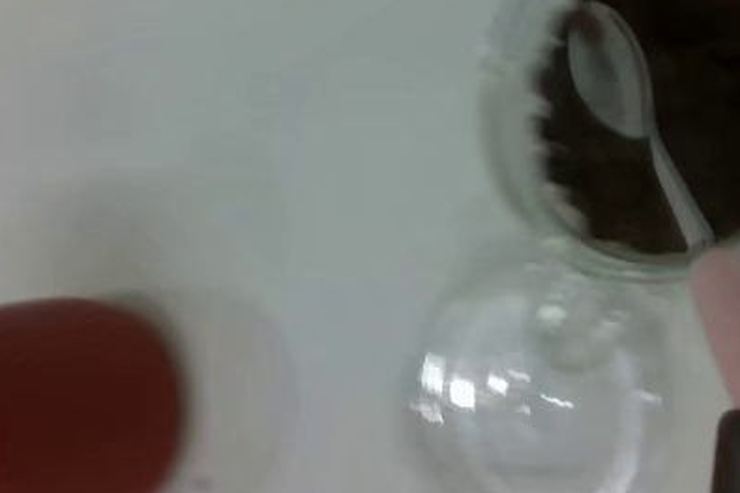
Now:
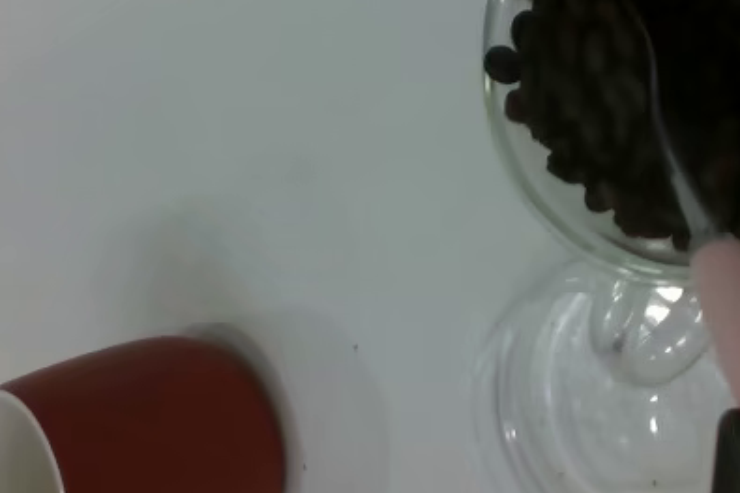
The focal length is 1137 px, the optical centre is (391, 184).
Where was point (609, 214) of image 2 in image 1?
[578, 216]
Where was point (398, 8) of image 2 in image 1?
[368, 20]
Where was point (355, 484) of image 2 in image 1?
[254, 457]
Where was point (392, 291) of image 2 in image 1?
[321, 278]
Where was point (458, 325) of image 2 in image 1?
[382, 315]
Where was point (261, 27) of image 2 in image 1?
[226, 18]
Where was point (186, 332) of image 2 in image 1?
[97, 298]
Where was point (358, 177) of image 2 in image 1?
[304, 169]
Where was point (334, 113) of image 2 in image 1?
[288, 107]
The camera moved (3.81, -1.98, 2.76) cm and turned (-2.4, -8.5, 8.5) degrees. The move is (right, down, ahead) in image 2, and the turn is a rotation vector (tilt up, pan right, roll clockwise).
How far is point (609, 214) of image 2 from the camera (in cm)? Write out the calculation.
Same point in image 1: (578, 216)
Lens distortion: small
With the camera's turn undone = (578, 216) rotated by (2.4, 8.5, -8.5) degrees = (756, 127)
Parallax in x = 756 − 609 = 147 px
Pixels from centre = 756 − 391 = 365 px
Depth = (focal length × move right − pixels from centre × move ahead) ÷ parallax = (1137 × 3.81 − 365 × 2.76) ÷ 147 = (4331.97 − 1007.4) ÷ 147 = 3324.57 ÷ 147 = 22.6 cm
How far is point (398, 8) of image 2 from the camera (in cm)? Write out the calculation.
Same point in image 1: (368, 20)
Lens distortion: small
With the camera's turn undone = (368, 20) rotated by (2.4, 8.5, -8.5) degrees = (509, -37)
Parallax in x = 509 − 398 = 111 px
Pixels from centre = 509 − 391 = 118 px
Depth = (focal length × move right − pixels from centre × move ahead) ÷ parallax = (1137 × 3.81 − 118 × 2.76) ÷ 111 = (4331.97 − 325.68) ÷ 111 = 4006.29 ÷ 111 = 36.1 cm
